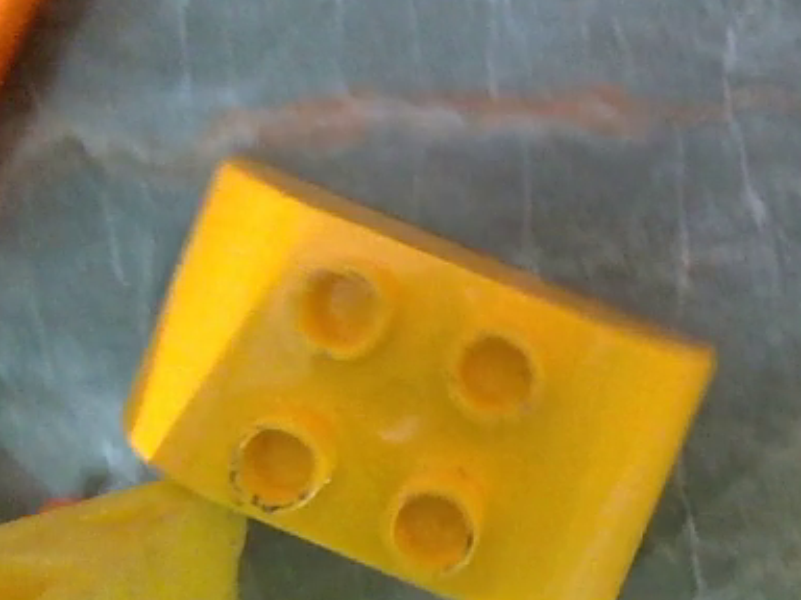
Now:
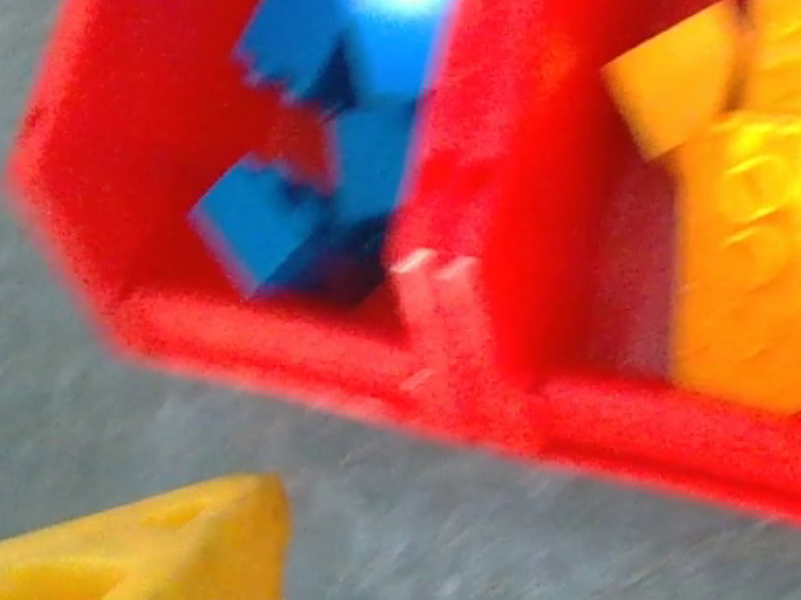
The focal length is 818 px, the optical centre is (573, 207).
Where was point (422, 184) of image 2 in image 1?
out of view
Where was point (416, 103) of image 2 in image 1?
out of view
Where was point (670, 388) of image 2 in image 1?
out of view
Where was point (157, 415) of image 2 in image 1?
out of view
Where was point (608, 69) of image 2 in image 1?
out of view
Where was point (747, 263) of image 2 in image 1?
out of view
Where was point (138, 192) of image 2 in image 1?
out of view
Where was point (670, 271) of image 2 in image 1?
out of view
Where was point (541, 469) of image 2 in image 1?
out of view
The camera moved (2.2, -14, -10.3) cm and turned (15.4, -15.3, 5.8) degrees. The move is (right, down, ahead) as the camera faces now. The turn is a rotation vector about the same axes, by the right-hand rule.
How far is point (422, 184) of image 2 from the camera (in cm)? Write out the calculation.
Same point in image 1: out of view, so can't triangulate
Estimated depth ≈ 16.4 cm
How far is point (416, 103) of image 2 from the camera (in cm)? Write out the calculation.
Same point in image 1: out of view, so can't triangulate
Estimated depth ≈ 21.9 cm
